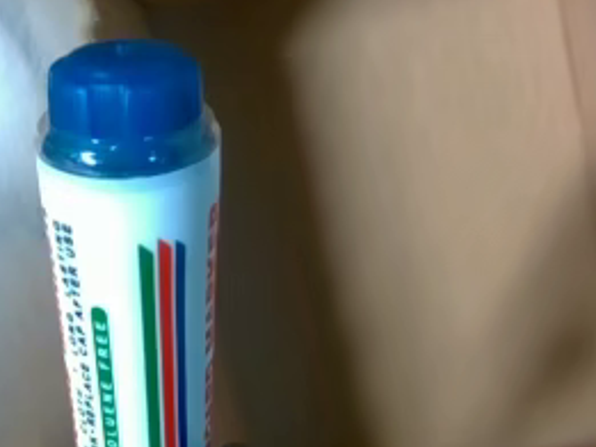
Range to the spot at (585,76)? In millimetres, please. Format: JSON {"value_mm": 253}
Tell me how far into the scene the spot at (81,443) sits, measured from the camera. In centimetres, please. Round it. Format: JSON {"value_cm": 7}
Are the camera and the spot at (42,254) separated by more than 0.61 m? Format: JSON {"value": false}
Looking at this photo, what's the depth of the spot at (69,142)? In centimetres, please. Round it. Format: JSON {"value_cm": 6}
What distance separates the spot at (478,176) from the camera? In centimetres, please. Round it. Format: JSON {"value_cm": 27}
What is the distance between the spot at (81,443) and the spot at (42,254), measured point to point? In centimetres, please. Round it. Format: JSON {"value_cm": 21}
